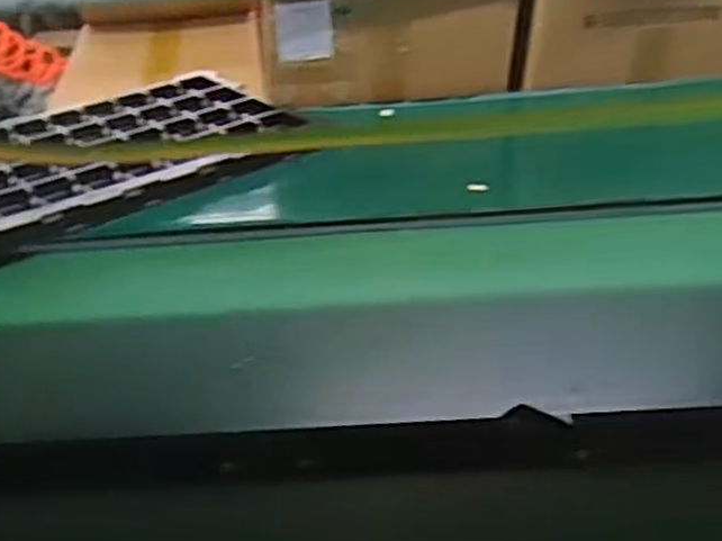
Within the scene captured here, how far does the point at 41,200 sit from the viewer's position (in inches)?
34.60

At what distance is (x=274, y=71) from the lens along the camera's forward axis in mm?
1149

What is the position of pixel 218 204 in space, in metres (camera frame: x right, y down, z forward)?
(-0.173, -0.080, 0.955)

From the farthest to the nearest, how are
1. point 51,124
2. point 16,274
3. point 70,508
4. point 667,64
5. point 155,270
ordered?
point 667,64 > point 51,124 > point 155,270 > point 16,274 > point 70,508

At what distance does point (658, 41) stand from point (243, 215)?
0.64m

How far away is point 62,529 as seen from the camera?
0.56 m

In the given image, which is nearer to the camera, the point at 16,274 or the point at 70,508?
the point at 70,508

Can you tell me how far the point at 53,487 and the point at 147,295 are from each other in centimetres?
36.1

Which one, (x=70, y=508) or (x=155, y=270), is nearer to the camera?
(x=70, y=508)

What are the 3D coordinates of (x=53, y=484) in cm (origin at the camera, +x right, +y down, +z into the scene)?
(-22.9, 15.9, 56.7)

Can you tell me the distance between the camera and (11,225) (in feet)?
2.62

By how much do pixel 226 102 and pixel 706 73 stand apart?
0.66 meters

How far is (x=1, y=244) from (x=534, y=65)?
791 millimetres

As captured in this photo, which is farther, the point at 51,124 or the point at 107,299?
the point at 51,124

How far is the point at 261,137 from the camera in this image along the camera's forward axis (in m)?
1.01

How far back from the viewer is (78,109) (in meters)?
1.11

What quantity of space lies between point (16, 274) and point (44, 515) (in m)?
0.33

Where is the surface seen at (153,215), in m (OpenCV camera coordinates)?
(-0.241, -0.064, 0.908)

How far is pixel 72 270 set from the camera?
33.35 inches

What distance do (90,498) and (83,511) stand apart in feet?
0.04

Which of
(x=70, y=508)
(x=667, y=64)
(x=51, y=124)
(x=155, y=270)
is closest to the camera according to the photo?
(x=70, y=508)

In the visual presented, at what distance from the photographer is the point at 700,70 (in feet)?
3.93

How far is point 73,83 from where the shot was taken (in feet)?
4.44
